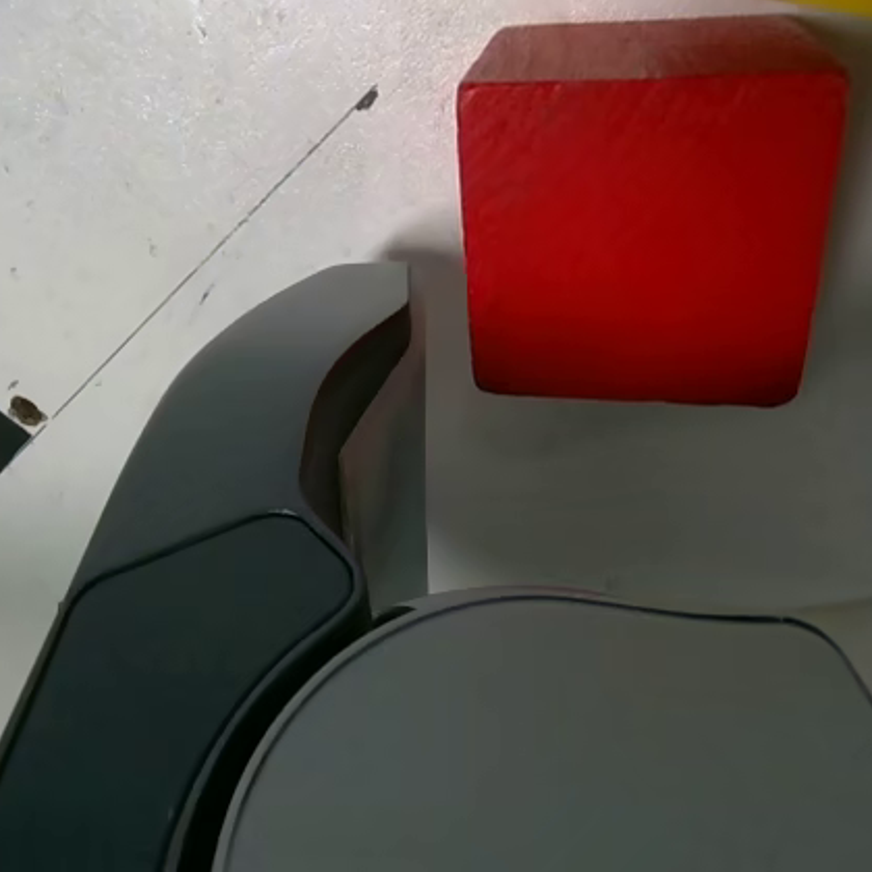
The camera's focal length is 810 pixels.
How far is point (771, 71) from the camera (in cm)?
8.3
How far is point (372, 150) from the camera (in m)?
0.135
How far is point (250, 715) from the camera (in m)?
0.062
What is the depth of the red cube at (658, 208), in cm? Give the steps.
Physical size ≈ 4.0 cm
Opposite edges: (462, 202), (829, 214)
Size in the image = √((829 − 462)² + (214 − 202)²) = 367 px
Depth = focal length × physical size ÷ size in the image = 810 × 4.0 ÷ 367 = 8.8 cm
